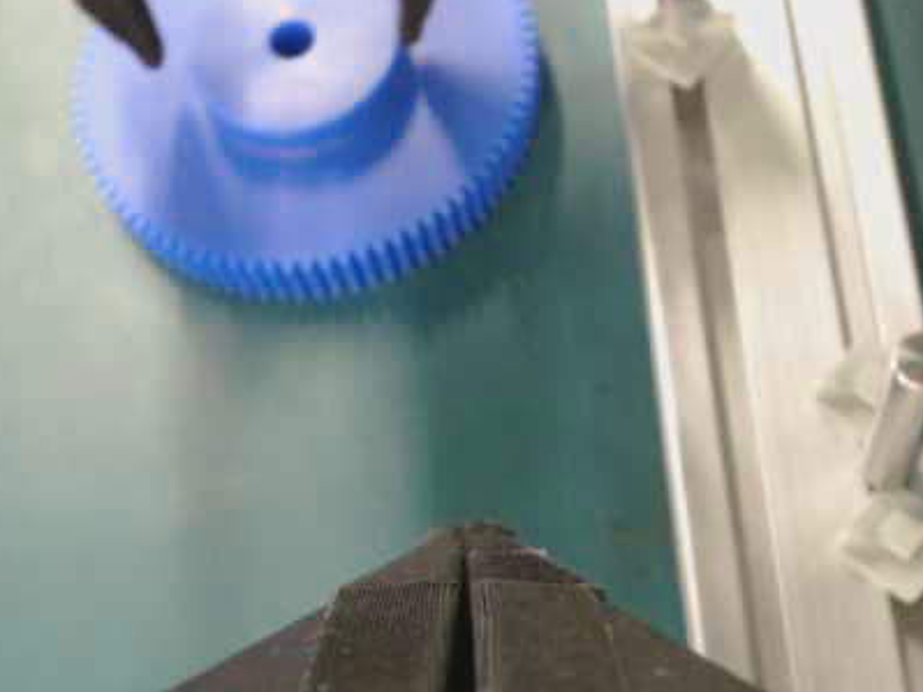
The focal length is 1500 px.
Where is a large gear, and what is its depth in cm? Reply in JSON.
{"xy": [299, 160], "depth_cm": 36.6}
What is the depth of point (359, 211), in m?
0.362
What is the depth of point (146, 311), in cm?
37.8
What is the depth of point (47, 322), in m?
0.380
